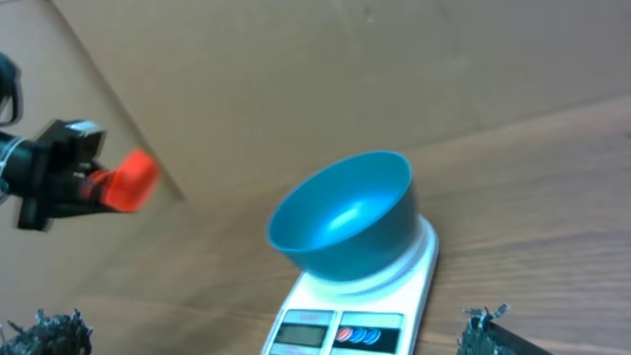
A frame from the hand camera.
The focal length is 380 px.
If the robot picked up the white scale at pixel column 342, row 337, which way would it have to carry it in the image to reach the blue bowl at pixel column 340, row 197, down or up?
up
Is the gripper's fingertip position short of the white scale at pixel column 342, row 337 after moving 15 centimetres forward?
Yep.
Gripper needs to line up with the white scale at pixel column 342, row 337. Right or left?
right
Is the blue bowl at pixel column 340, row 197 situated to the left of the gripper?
Nope.
